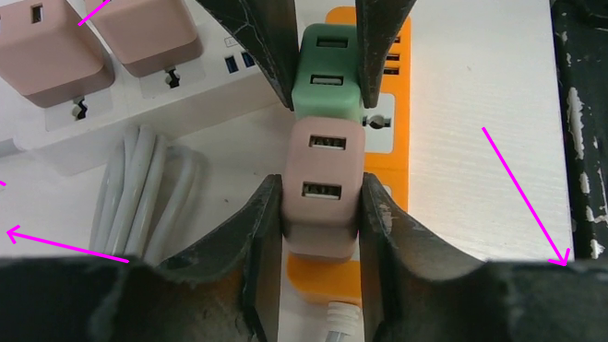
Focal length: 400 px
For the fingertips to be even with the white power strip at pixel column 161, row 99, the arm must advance 6.4 centimeters.
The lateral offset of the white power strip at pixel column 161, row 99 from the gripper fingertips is 8.3 centimeters to the left.
